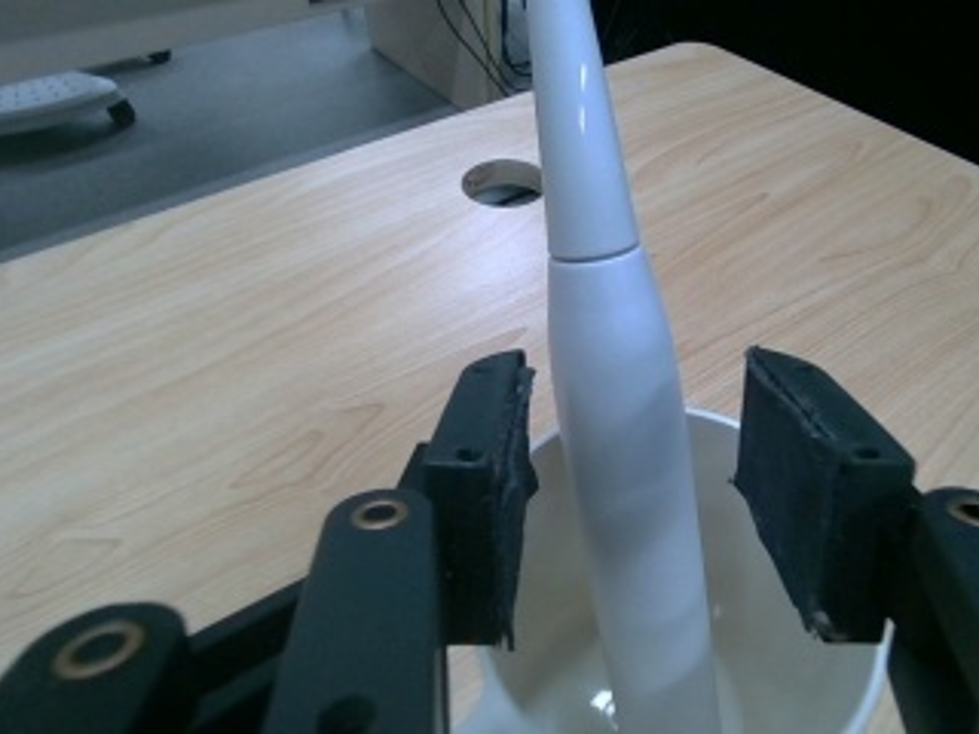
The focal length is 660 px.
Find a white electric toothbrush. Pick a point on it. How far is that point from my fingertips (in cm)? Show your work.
Where the fingertips would meet: at (626, 405), depth ≈ 11.2 cm
White electric toothbrush: at (616, 389), depth ≈ 9.7 cm
Ahead = object depth - fingertip depth = 9.7 - 11.2 = -1.5 cm
Right of the fingertips ≈ -0.3 cm
Down from the fingertips ≈ -0.3 cm
Distance = sqrt(ahead^2 + right^2 + down^2) = sqrt((-1.5)^2 + (-0.3)^2 + (-0.3)^2) = 1.6 cm
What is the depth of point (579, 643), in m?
0.190
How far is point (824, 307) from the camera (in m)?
0.312
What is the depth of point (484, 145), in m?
0.399
